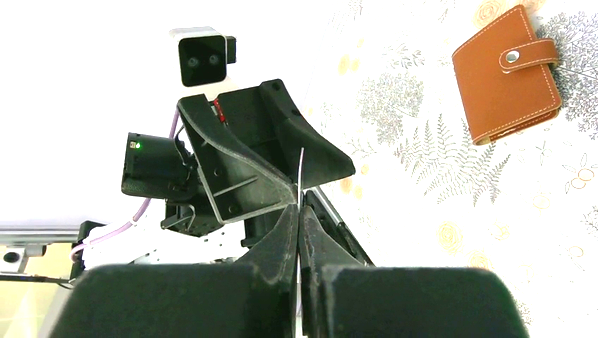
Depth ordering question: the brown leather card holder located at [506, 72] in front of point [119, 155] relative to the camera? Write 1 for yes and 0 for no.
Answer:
1
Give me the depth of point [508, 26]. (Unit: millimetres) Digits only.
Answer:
270
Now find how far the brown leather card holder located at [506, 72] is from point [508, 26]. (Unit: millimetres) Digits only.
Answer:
43
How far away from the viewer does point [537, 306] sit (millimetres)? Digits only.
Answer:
247
